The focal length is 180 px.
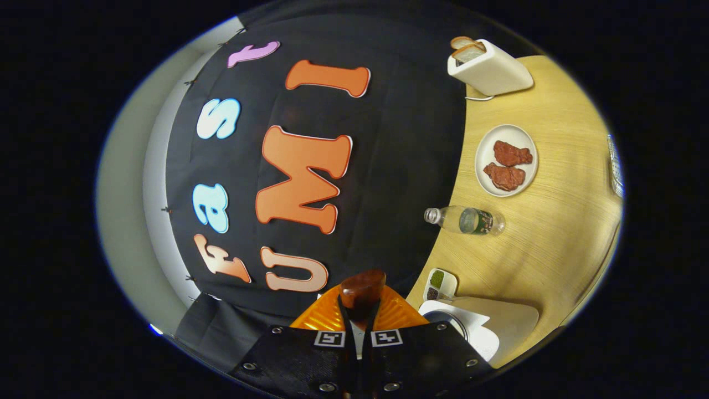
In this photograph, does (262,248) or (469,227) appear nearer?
(469,227)

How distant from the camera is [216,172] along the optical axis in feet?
1.728

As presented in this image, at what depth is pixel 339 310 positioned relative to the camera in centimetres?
8.7

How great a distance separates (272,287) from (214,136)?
0.815 meters

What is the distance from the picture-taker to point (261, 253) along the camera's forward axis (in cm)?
64.3

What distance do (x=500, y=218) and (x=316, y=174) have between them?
22.06 inches

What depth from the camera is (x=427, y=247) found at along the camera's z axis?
2.337 feet

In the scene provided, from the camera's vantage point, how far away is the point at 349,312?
93 mm

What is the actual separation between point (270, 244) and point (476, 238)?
2.404ft

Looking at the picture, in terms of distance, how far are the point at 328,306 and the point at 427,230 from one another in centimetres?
66.7

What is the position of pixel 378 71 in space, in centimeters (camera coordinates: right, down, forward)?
(7.4, -54.3, 47.3)

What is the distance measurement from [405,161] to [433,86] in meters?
0.381

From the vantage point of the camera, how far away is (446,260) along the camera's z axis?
561mm

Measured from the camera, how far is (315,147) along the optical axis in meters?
0.542

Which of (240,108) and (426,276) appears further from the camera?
(426,276)

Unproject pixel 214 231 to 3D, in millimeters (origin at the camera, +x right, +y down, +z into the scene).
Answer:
(-642, 142, 597)

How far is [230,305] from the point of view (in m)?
0.705

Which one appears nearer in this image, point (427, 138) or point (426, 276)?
point (427, 138)

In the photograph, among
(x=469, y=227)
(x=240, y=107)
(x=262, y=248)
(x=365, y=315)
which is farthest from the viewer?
(x=262, y=248)

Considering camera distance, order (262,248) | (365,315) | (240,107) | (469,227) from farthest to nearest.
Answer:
(262,248) > (240,107) > (469,227) > (365,315)

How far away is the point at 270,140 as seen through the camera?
51.6 cm

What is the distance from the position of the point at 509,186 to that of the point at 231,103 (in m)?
0.950

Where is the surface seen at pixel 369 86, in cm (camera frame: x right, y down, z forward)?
(4.2, -46.4, 49.2)
